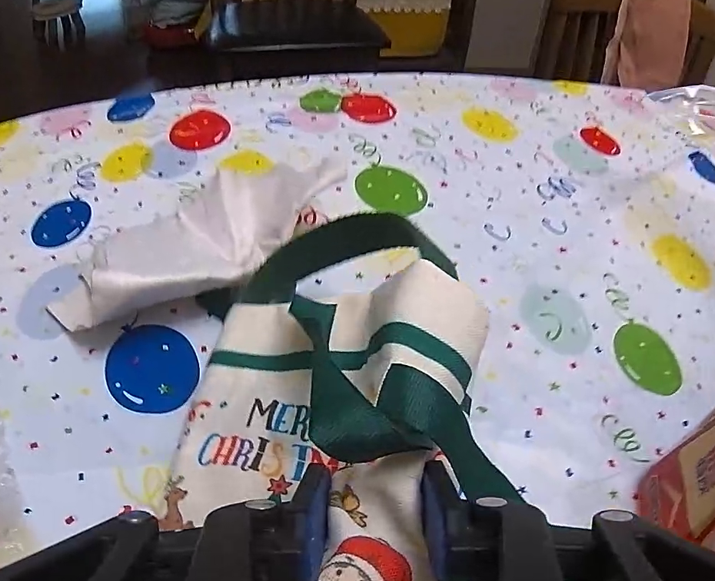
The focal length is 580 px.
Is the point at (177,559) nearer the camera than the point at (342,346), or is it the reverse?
point at (177,559)
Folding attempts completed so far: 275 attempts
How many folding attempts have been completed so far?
275 folding attempts have been completed so far.
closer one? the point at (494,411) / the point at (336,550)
point at (336,550)
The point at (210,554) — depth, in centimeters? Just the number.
7.5
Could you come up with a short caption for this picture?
A gripper takes hold of a festive cream and green fabric item on a balloon-patterned tablecloth.
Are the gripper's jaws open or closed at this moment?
Mostly closed, pinching fabric
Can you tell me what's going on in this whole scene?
Two dark gripper fingers are holding a cream fabric item with green straps and colorful Christmas lettering. It lies on a white tablecloth printed with balloons and confetti, next to a crumpled pale cloth. Part of a red package shows at the right edge, and chairs stand in the darker background.
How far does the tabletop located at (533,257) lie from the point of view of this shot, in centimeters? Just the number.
31.5
